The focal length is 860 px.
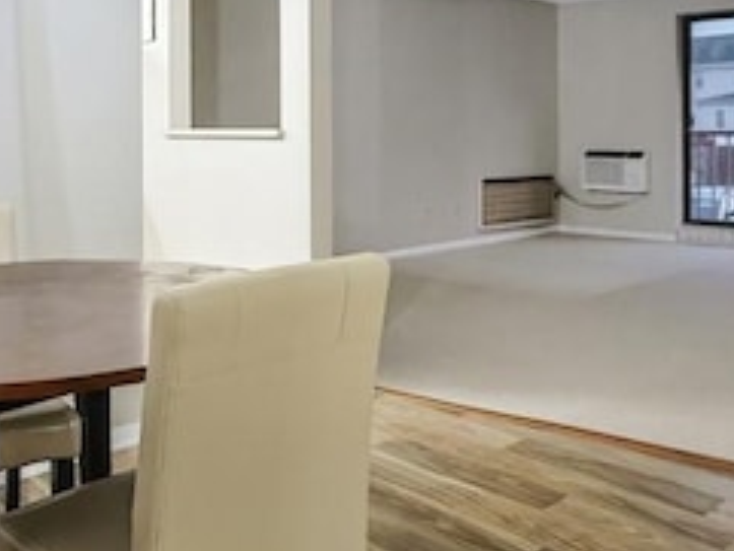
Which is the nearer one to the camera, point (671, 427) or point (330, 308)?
point (330, 308)

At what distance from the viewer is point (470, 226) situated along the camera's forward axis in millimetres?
8101

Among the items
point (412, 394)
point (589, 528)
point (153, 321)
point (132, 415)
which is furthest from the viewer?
point (412, 394)

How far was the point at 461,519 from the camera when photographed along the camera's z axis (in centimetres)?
244

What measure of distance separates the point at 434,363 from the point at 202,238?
133 centimetres

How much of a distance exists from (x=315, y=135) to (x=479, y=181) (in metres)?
4.73

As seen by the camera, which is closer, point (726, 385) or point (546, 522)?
point (546, 522)

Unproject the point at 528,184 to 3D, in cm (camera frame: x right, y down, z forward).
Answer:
(162, -95, 867)

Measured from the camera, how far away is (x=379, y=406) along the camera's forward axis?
3353 mm

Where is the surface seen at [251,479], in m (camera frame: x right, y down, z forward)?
(-0.15, 0.26, 1.15)

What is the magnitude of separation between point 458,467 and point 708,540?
75 centimetres

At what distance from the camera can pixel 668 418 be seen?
3.25m

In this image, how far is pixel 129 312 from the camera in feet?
4.97

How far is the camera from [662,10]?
811 cm

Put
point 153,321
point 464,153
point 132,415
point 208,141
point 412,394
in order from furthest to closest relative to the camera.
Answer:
1. point 464,153
2. point 208,141
3. point 412,394
4. point 132,415
5. point 153,321

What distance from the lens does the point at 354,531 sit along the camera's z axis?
134 centimetres

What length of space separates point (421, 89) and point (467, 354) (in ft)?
12.5

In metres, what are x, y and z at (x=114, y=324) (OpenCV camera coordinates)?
(-0.42, 0.08, 1.42)

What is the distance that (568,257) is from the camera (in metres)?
7.23

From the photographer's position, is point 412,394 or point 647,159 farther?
point 647,159

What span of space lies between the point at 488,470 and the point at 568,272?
3915 mm

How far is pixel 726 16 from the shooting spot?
7.79 meters

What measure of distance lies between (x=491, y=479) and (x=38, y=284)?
1515 mm
